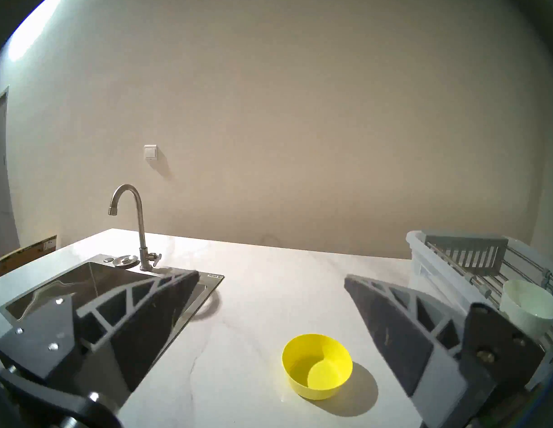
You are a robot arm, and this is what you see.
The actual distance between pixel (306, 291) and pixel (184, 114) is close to 104.0 cm.
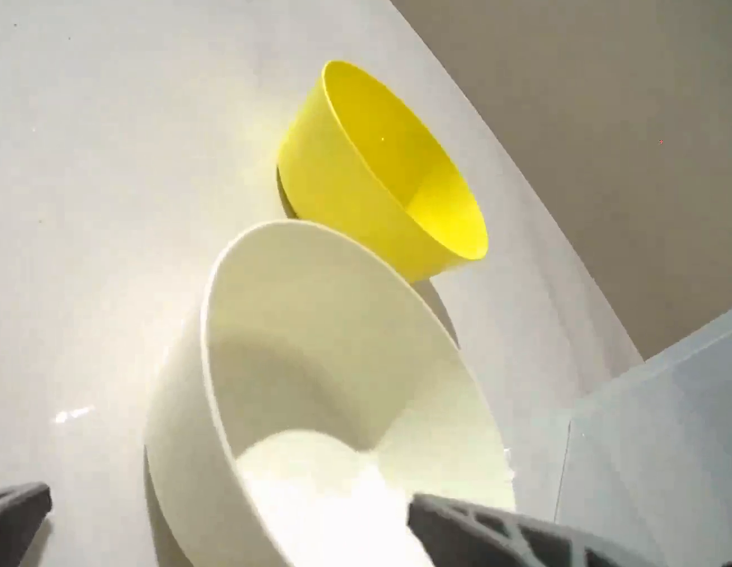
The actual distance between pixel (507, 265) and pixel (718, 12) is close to 72.5 cm.
